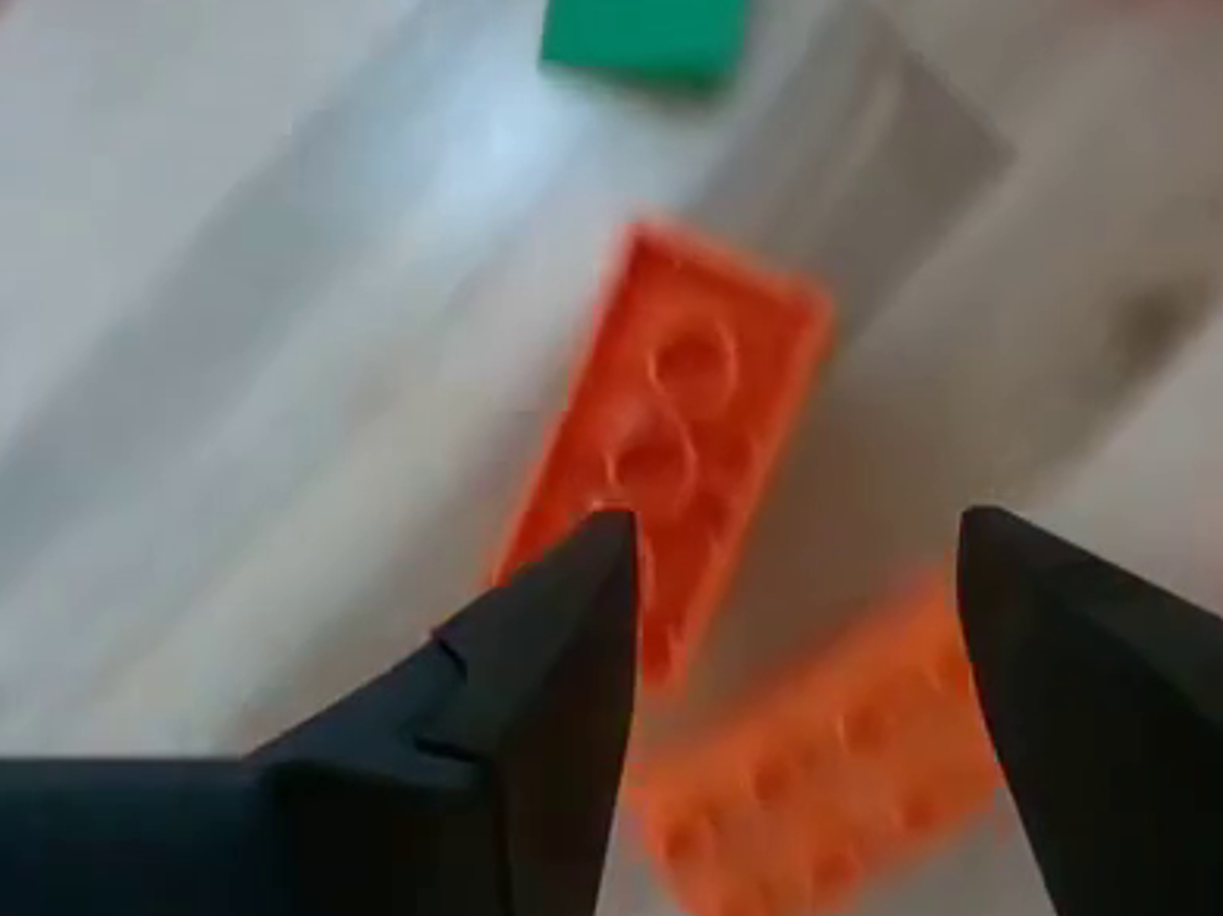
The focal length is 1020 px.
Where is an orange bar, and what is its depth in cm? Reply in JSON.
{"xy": [835, 782], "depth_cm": 15.7}
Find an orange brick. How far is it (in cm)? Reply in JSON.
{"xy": [669, 437], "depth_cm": 15.1}
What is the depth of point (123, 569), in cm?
16.4
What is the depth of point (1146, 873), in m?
0.070
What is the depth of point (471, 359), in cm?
16.5
